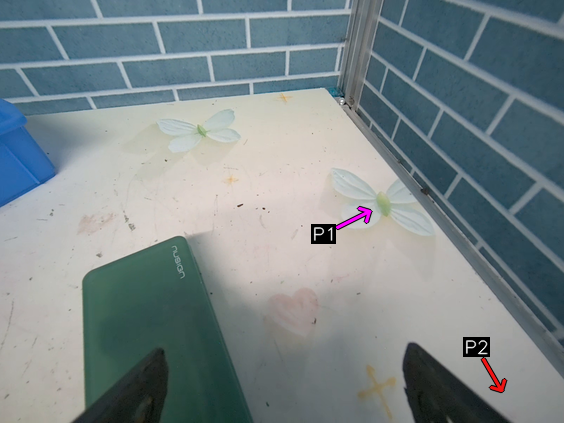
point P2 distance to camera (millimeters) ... 154
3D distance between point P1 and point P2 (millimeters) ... 151
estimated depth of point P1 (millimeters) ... 248
